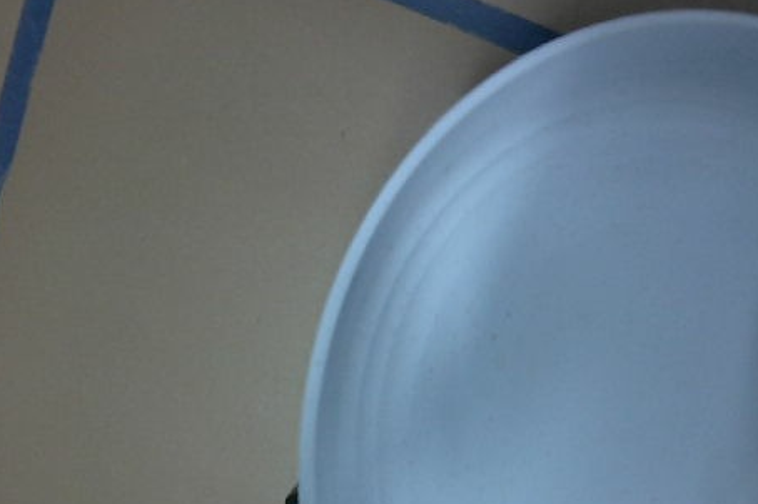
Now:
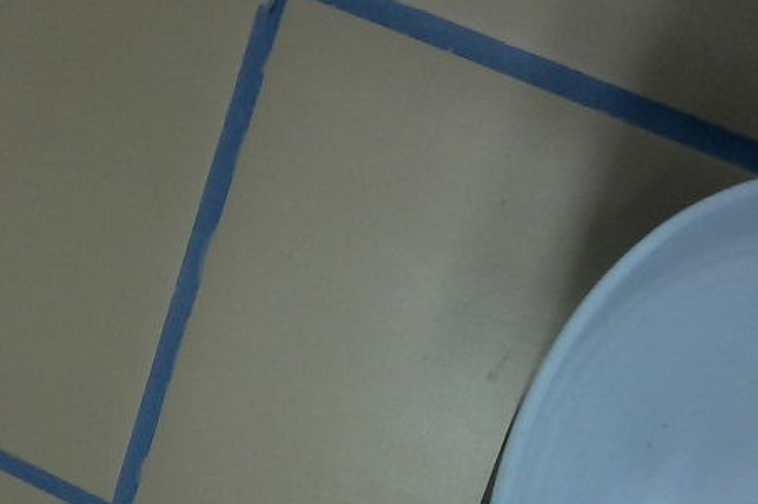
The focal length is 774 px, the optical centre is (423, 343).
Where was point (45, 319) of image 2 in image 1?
out of view
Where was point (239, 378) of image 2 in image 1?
[42, 348]
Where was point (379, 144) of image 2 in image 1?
[197, 65]
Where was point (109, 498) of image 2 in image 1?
out of view
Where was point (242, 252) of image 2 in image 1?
[41, 197]
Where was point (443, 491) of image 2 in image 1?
[285, 477]
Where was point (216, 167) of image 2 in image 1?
[5, 95]
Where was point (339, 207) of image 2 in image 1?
[153, 141]
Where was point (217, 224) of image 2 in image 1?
[10, 163]
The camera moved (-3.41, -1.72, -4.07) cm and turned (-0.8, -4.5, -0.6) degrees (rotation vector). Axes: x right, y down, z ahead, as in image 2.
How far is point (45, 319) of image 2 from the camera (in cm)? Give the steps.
In image 1: out of view, so can't triangulate
Depth ~ 32.7 cm
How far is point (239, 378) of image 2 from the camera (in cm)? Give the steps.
In image 1: (42, 348)
Lens distortion: small
With the camera's turn undone = (42, 348) rotated by (0.8, 4.5, 0.6) degrees = (115, 334)
Disparity in x = 115 - 239 = -124 px
Pixels from centre = 115 - 423 = -308 px
Depth = (focal length * move right - pixels from centre * move ahead) / disparity = (774 * (-3.41) - (-308) * (-4.07)) / (-124) = (-2639.34 - 1253.56) / (-124) = -3892.9 / (-124) = 31.4 cm
